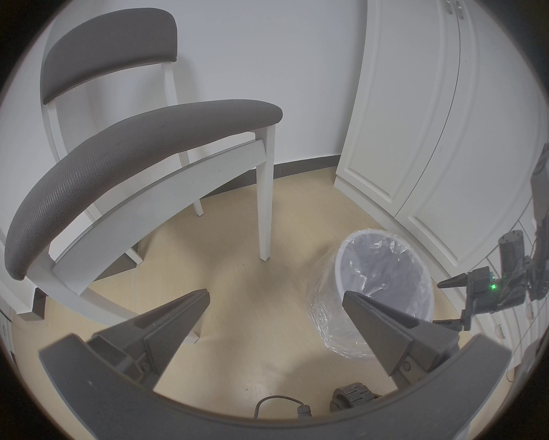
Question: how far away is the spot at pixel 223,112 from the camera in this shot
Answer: 12.2cm

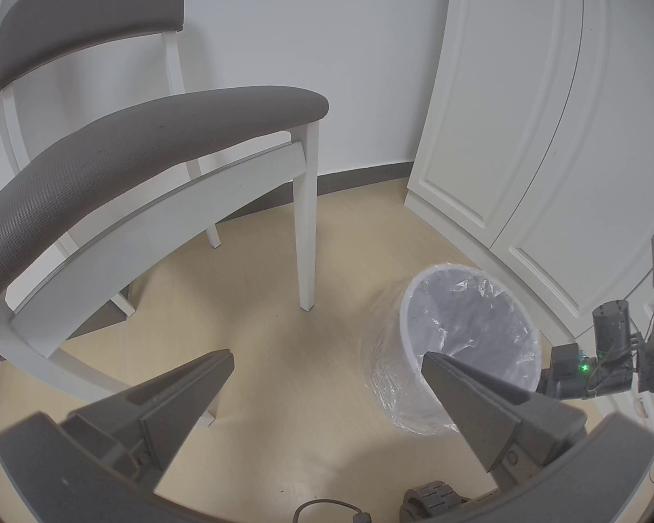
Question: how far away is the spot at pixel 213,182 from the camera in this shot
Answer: 15.2cm

